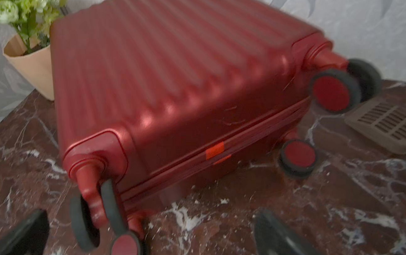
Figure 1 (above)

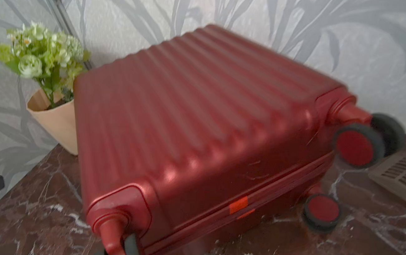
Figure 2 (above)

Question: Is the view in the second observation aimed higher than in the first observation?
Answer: yes

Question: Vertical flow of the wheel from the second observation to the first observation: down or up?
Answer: up

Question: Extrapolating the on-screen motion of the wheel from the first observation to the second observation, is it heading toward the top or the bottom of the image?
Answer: the bottom

